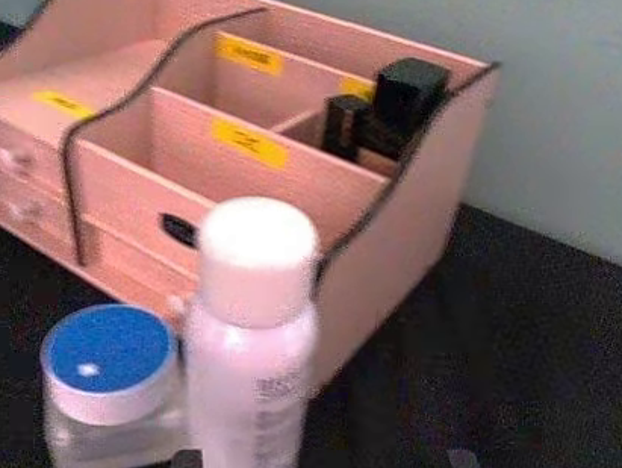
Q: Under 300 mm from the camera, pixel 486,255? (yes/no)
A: No.
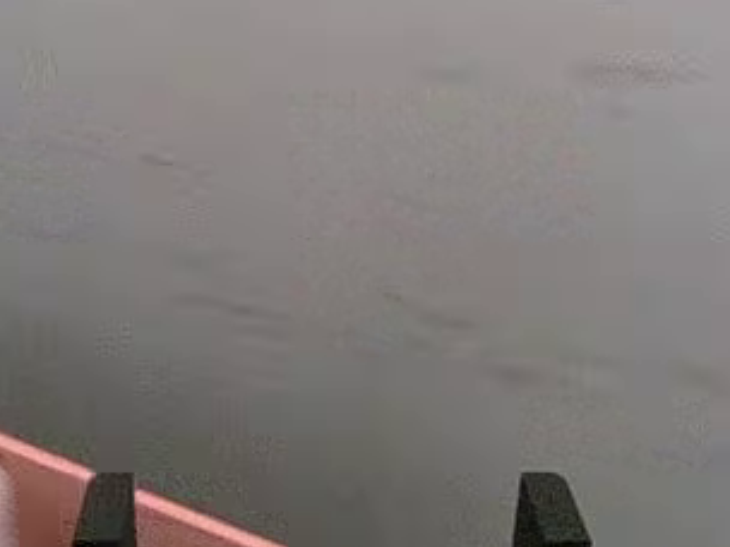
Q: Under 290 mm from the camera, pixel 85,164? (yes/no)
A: No.
